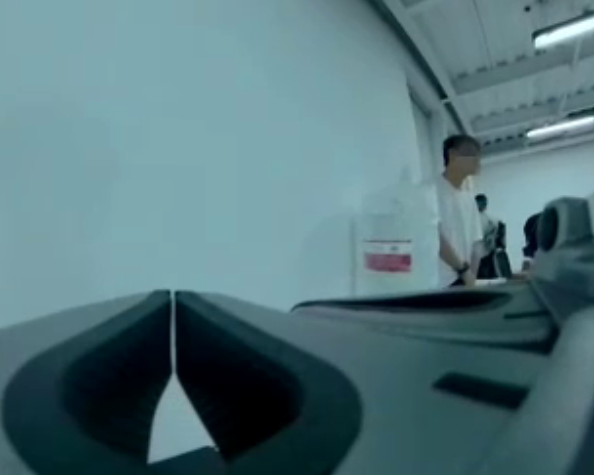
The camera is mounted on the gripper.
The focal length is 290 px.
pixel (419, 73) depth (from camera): 2642 mm
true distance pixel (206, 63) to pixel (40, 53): 404 mm
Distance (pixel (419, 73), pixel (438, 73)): 602 mm
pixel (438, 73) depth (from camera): 3032 mm
